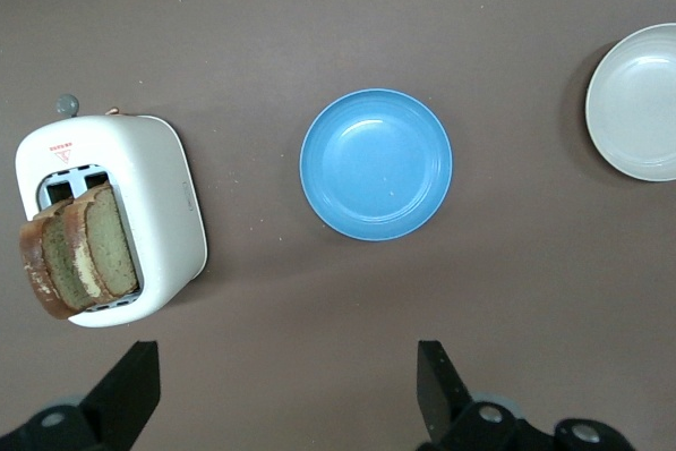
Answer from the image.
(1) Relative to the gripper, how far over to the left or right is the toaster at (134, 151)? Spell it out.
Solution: one hundred eighty-one millimetres left
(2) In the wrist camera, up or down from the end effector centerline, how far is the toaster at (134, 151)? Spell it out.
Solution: seventy millimetres up
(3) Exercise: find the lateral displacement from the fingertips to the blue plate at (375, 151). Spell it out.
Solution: eighty-seven millimetres right
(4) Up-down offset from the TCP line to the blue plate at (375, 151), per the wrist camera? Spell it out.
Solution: sixty-eight millimetres up
